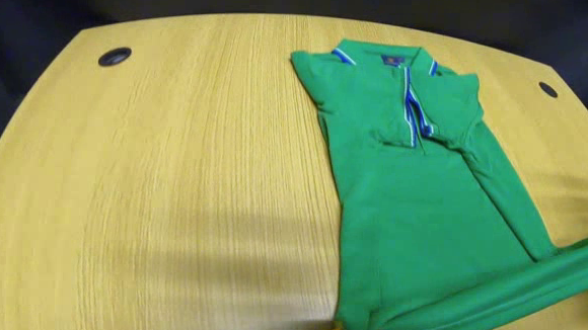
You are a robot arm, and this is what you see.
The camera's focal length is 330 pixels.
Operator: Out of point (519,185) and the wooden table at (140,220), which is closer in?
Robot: The wooden table at (140,220).
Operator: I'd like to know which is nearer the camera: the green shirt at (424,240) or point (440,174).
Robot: The green shirt at (424,240).
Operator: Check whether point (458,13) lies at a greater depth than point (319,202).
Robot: Yep.
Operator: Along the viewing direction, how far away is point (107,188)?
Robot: 27.1 cm.
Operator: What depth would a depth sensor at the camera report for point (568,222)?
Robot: 28.5 cm.
